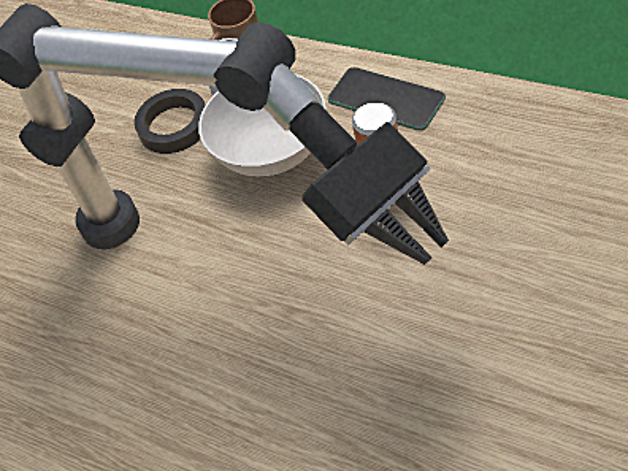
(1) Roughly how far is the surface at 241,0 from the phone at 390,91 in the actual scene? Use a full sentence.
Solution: The direct distance between the surface at 241,0 and the phone at 390,91 works out to 0.27 m.
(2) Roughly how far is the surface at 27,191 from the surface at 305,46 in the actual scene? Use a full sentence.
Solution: The direct distance between the surface at 27,191 and the surface at 305,46 works out to 0.47 m.
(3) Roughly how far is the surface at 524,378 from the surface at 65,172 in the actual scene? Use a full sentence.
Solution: The direct distance between the surface at 524,378 and the surface at 65,172 works out to 0.59 m.
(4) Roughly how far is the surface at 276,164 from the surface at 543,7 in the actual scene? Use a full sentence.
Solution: The direct distance between the surface at 276,164 and the surface at 543,7 works out to 1.57 m.
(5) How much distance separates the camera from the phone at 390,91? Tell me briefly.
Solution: The depth at the phone at 390,91 is 1.27 m.
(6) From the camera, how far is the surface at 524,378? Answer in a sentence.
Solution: The distance between the camera and the surface at 524,378 comes out to 1.00 m.
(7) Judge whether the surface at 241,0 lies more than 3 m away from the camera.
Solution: no
